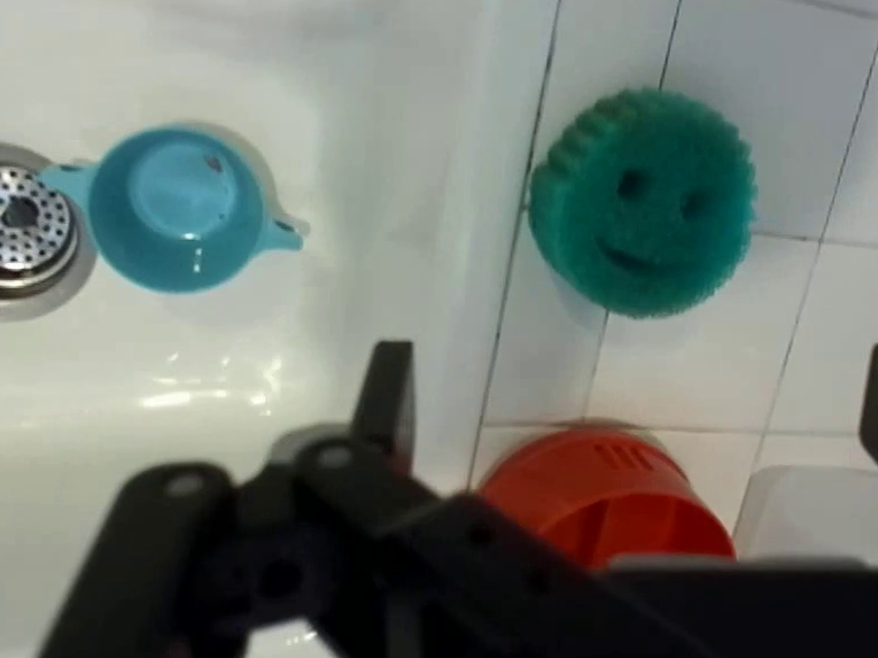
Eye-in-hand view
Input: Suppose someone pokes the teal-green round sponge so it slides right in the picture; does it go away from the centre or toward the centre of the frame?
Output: away from the centre
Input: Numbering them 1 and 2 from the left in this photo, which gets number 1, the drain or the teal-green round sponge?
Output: the drain
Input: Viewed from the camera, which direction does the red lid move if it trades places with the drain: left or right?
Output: left
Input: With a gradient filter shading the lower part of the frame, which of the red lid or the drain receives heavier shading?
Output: the red lid
